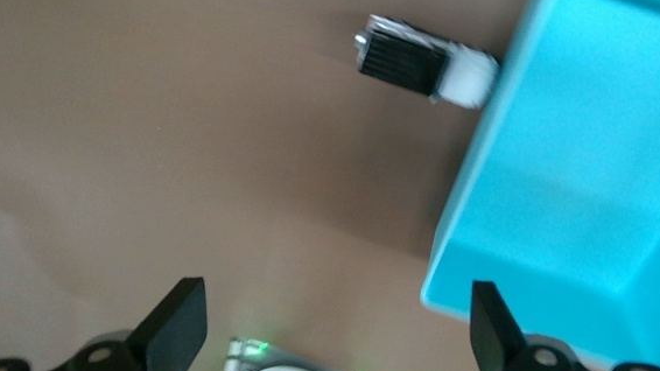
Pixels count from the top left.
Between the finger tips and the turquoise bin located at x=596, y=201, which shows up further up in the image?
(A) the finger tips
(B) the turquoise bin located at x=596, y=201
B
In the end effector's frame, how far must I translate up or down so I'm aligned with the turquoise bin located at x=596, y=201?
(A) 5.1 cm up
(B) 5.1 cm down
B
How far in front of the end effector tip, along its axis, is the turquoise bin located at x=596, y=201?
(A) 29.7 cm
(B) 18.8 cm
A
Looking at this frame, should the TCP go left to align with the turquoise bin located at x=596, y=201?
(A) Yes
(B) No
B
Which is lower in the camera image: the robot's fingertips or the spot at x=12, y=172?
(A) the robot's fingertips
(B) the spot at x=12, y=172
A
